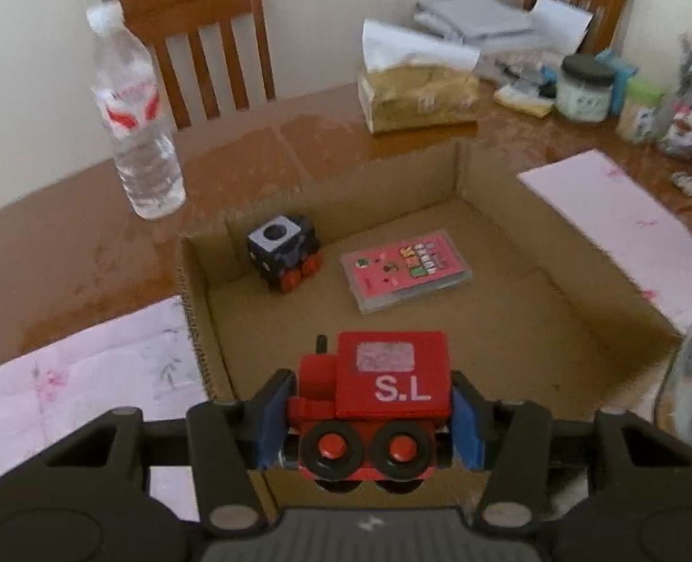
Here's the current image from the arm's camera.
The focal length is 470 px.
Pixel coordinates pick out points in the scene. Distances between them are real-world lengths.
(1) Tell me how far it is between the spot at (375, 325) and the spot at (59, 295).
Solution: 31 cm
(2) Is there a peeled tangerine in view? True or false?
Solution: false
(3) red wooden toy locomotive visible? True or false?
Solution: true
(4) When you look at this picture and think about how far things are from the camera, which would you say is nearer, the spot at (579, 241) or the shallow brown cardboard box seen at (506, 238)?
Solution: the spot at (579, 241)
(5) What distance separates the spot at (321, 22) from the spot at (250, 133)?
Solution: 80 cm
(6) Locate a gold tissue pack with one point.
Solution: (415, 90)
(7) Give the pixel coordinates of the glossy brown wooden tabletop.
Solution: (63, 249)
